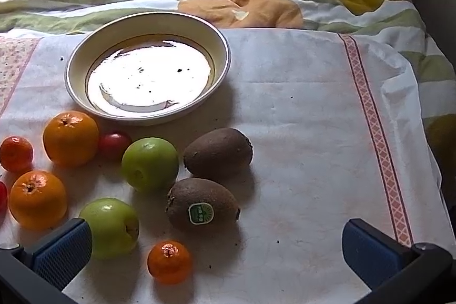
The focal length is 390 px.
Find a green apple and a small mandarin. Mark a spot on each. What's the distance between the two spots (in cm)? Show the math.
Green apple: pixel (111, 227), depth ≈ 31.0 cm
Small mandarin: pixel (170, 262), depth ≈ 30.1 cm
Offset in the image plane ≈ 5.6 cm
Depth offset = 31.0 − 30.1 = 0.9 cm
Straight-line distance = √(offset in the image plane² + depth offset²) = √(5.6² + 0.9²) = 5.7 cm
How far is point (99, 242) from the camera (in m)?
0.308
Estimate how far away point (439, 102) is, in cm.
64.6
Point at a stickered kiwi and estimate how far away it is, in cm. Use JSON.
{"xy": [203, 211], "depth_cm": 32.1}
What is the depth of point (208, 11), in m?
0.851
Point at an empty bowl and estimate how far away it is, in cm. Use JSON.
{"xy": [219, 46], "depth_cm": 47.5}
